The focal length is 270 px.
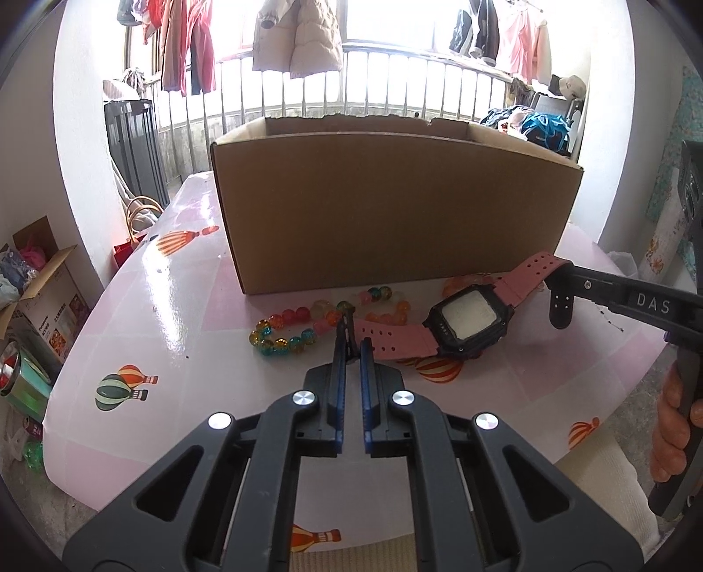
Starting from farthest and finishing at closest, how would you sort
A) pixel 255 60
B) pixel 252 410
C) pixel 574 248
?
pixel 255 60, pixel 574 248, pixel 252 410

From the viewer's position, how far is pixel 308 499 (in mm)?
90

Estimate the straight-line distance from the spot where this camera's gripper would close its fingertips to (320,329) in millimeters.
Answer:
39

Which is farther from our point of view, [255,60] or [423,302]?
[255,60]

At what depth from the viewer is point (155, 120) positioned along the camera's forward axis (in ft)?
3.117

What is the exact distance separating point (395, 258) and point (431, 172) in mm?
67

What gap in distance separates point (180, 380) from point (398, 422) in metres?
0.135

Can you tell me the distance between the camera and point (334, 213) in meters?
0.162

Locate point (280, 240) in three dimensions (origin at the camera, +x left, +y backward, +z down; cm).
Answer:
(4.7, -16.9, -2.6)

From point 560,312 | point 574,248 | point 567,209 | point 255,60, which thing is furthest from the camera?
point 255,60

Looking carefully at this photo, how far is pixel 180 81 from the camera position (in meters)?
0.858

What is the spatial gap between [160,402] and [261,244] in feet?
0.400

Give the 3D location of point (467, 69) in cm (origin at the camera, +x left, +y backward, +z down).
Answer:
(-88.0, -146.3, -162.7)

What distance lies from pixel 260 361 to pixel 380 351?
7.2 centimetres

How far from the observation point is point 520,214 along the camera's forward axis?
18.3 centimetres

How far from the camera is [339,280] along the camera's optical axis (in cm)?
20.0

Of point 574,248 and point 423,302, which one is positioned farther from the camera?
point 574,248

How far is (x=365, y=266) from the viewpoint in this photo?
0.638 feet

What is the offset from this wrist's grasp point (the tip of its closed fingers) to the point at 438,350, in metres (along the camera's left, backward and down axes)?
(-0.049, -0.017, 0.005)

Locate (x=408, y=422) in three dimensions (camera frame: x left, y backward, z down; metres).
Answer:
(-0.017, -0.072, 0.042)

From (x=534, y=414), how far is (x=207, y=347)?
209 mm

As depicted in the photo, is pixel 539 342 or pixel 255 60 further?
pixel 255 60

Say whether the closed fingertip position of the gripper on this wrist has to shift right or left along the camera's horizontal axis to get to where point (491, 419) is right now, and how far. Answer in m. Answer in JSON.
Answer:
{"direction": "right", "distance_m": 0.041}

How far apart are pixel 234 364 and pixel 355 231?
0.373 feet

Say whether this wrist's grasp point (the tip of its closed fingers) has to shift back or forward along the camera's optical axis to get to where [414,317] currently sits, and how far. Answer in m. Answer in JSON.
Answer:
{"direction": "forward", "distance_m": 0.052}

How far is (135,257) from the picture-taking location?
240 mm

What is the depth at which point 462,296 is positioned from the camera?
159 millimetres
